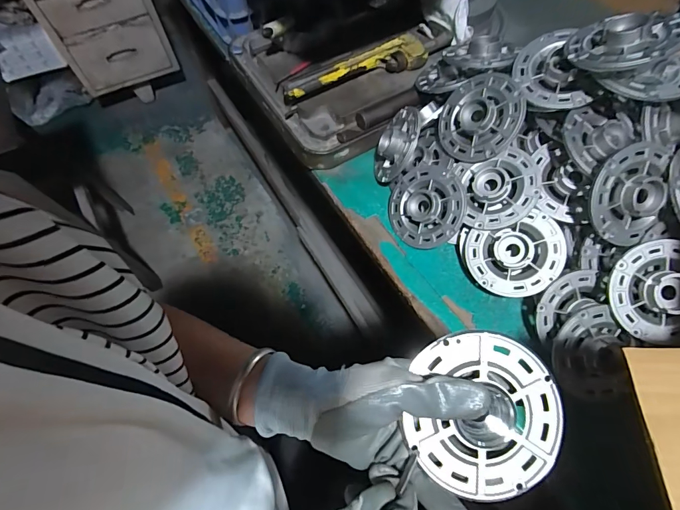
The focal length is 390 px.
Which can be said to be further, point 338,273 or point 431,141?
point 338,273

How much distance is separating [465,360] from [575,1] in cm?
92.3

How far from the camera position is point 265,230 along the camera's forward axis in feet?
4.57

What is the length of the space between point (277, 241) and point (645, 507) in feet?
3.72

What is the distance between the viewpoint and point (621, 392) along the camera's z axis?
44.2 centimetres

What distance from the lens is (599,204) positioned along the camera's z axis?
424mm

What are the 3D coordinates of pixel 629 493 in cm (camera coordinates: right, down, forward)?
(31.0, 25.5, 41.6)

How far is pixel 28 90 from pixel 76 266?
196.8cm

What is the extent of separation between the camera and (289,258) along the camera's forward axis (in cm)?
131.5

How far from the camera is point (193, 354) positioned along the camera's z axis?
287 mm

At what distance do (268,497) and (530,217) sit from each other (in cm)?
41.1

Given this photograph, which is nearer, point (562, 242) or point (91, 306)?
point (91, 306)

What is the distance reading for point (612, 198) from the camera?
43.4 cm

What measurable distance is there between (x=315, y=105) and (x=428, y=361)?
0.46m

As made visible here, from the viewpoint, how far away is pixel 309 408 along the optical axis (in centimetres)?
25.8

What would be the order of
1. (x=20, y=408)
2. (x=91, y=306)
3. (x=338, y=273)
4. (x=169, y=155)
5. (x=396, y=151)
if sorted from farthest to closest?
(x=169, y=155) > (x=338, y=273) > (x=396, y=151) > (x=91, y=306) > (x=20, y=408)

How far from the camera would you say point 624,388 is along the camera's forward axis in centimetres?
44.1

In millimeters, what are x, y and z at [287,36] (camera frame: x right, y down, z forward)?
(-84, -349, 622)

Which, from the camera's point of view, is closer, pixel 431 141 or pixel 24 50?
pixel 431 141

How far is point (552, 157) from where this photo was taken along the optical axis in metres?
0.49

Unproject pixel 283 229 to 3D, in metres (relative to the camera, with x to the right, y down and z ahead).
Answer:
(-0.199, -0.091, 1.381)

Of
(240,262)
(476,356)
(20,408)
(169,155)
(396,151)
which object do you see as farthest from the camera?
(169,155)

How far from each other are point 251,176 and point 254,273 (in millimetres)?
411
